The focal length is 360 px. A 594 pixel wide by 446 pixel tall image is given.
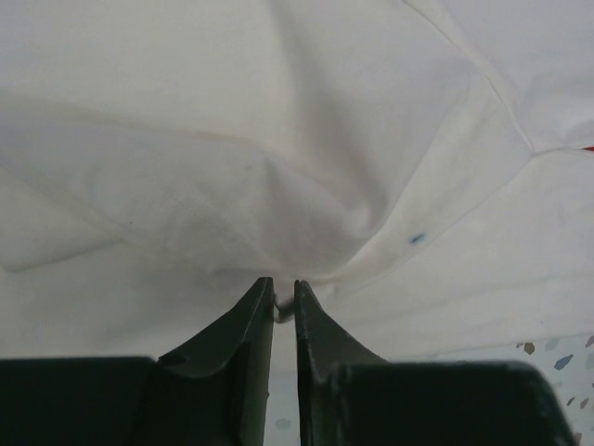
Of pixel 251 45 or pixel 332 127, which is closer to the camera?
pixel 251 45

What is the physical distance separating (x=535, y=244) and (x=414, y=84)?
141 millimetres

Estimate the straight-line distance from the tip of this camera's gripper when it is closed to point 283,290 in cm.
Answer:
3.0

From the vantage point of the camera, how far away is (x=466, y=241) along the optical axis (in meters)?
0.214

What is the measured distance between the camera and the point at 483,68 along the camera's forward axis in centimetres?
18.4

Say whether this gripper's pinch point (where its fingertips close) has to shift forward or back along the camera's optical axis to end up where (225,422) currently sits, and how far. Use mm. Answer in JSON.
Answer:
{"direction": "back", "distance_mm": 92}

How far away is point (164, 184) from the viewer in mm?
144

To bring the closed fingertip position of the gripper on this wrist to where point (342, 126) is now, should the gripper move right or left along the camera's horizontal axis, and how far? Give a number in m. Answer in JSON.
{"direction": "right", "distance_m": 0.026}

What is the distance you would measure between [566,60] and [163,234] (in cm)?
23.3

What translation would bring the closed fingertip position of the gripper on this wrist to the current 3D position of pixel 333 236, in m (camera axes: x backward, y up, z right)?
(-0.023, 0.020, 0.023)

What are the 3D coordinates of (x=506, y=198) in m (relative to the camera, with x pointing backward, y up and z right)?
(-0.215, 0.017, 0.122)

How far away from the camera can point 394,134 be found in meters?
0.177

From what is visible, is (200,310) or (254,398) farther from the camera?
(200,310)

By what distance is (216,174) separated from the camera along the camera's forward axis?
0.151m

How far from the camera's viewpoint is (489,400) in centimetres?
3.2

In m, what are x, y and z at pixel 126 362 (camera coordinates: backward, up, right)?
(-0.034, -0.013, -0.017)

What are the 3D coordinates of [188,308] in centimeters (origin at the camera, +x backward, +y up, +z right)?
(-16.6, -3.8, -5.2)

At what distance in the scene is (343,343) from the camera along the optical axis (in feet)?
0.270

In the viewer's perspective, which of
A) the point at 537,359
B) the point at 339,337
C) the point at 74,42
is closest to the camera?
the point at 339,337

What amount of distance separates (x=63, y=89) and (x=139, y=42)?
3.2 centimetres

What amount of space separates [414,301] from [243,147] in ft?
0.435

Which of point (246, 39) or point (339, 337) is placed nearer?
point (339, 337)

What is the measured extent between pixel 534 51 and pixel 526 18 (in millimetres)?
18

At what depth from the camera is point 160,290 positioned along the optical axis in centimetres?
15.9

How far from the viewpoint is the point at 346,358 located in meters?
0.074

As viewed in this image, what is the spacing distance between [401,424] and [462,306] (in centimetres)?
21.9

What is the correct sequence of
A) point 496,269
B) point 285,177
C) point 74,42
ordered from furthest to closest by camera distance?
1. point 496,269
2. point 285,177
3. point 74,42
